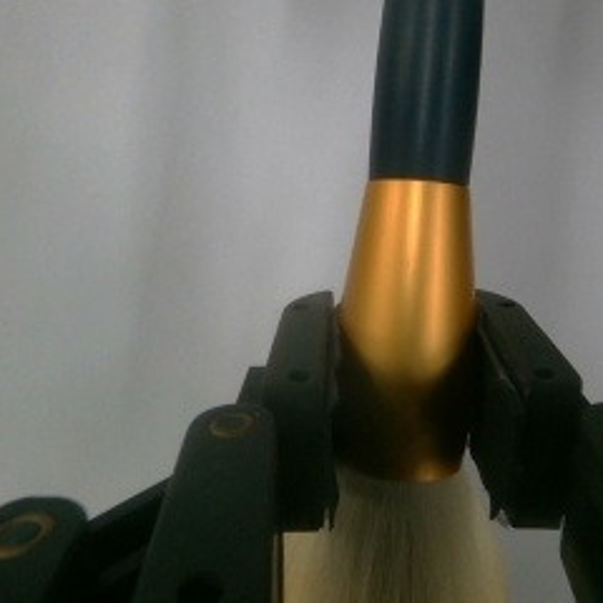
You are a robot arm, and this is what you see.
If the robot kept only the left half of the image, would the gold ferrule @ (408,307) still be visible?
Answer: No
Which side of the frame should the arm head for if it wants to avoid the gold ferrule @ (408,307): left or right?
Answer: Left
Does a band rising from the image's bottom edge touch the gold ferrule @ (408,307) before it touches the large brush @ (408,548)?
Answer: No
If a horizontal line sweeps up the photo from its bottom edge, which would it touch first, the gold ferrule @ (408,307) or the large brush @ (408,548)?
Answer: The large brush
